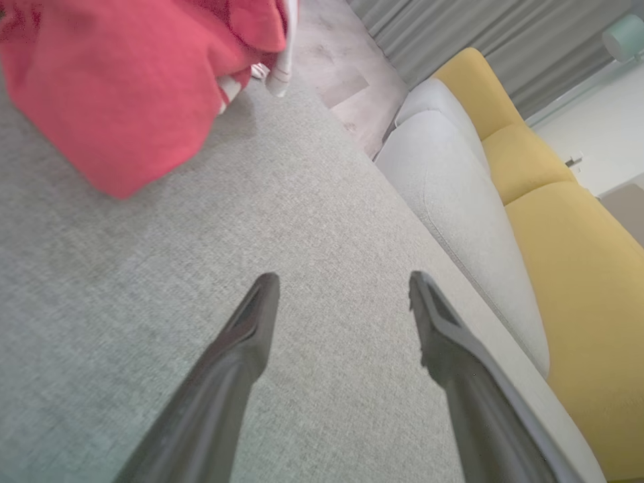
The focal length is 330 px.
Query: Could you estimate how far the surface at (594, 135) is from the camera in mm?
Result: 2053
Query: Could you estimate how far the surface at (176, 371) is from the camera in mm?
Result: 125
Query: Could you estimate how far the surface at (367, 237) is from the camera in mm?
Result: 266
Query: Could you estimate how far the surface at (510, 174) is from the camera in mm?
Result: 1738
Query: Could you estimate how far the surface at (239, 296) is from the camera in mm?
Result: 158
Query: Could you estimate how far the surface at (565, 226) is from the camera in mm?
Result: 1146
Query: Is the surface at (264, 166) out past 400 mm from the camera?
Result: no
